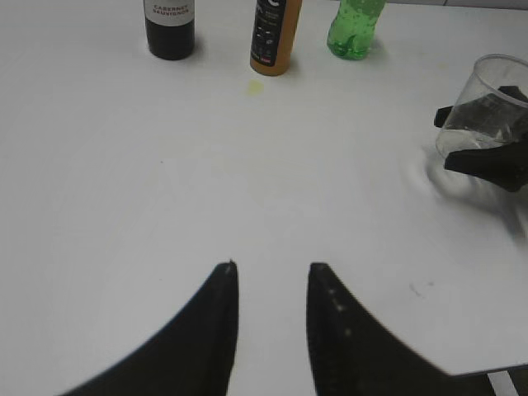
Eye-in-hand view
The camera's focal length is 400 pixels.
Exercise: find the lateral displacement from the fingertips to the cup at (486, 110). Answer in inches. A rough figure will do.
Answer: 8 in right
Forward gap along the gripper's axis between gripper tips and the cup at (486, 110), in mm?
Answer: 264 mm
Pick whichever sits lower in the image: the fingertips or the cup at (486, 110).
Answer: the fingertips
